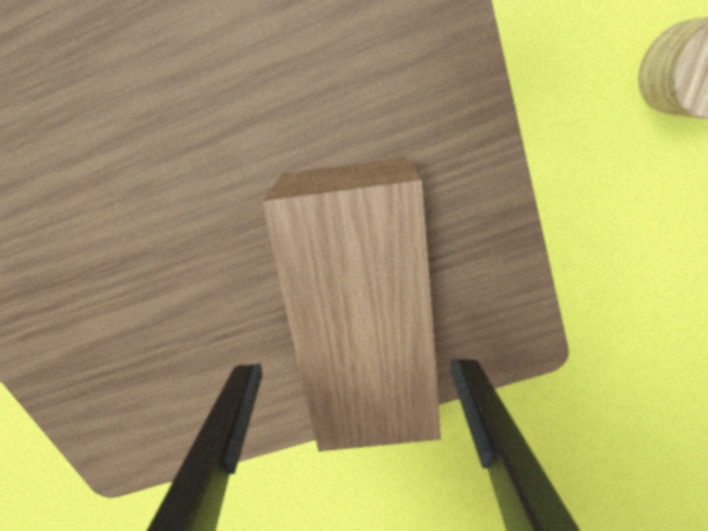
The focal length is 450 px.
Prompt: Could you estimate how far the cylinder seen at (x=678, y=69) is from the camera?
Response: 0.144m.

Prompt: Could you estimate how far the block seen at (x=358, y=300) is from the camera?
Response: 0.154m.

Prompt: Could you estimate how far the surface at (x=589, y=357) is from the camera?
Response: 0.214m.

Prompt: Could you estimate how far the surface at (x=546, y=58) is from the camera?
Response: 0.163m.

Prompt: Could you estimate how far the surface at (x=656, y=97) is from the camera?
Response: 0.159m.

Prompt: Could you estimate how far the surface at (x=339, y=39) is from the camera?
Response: 0.159m.

